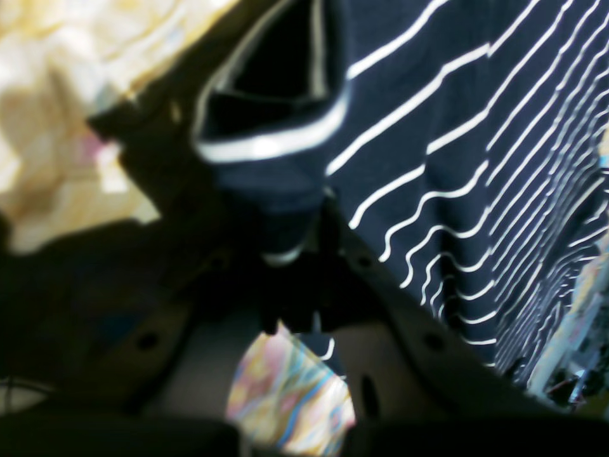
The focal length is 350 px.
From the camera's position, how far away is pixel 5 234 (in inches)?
2.97

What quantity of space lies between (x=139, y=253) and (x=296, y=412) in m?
0.11

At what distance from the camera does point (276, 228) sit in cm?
9.7

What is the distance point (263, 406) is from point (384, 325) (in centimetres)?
9.8

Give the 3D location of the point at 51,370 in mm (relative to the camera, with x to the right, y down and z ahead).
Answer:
(-68, 38, 91)

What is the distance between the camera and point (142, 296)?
3.84 inches

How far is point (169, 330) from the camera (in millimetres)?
66

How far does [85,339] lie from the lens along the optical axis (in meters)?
0.09

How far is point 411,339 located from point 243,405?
0.10 m

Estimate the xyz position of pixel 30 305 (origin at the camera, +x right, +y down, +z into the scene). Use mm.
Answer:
(-68, 19, 83)

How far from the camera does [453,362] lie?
0.06 metres

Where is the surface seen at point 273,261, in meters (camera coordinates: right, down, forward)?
(-0.009, 0.009, 0.098)

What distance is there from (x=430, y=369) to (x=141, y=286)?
7.8 centimetres

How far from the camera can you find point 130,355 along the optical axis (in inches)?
2.36

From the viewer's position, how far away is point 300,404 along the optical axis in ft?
0.52

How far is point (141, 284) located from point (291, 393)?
0.09m

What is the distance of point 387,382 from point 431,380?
1.5 cm

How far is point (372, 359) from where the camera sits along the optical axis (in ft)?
0.26
